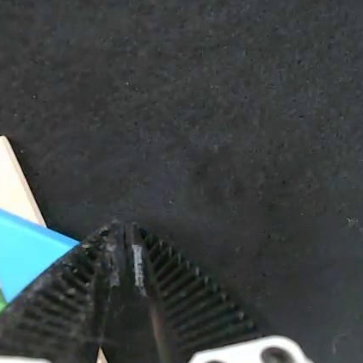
<question>depth of point (229, 263)
(A) 15.3cm (B) 23.0cm</question>
<answer>A</answer>
<question>how much farther is point (307, 333) compared to point (77, 200)
(A) 2.7cm (B) 4.4cm (C) 11.4cm (D) 7.1cm</question>
<answer>B</answer>
<question>Please give distance of the blue triangle at (15, 244) from point (362, 253).
(A) 7.1cm (B) 27.0cm (C) 13.8cm (D) 3.6cm</question>
<answer>C</answer>
<question>nearer the camera? the blue triangle at (15, 244) or point (362, 253)
(A) the blue triangle at (15, 244) (B) point (362, 253)</question>
<answer>A</answer>
<question>Depth reading at point (93, 208)?
(A) 13.2cm (B) 22.0cm</question>
<answer>A</answer>
<question>i need the depth for point (109, 157)
(A) 12.9cm (B) 28.2cm</question>
<answer>A</answer>
<question>What is the depth value of point (13, 247)?
(A) 3.6cm (B) 2.0cm (C) 6.6cm (D) 12.2cm</question>
<answer>D</answer>
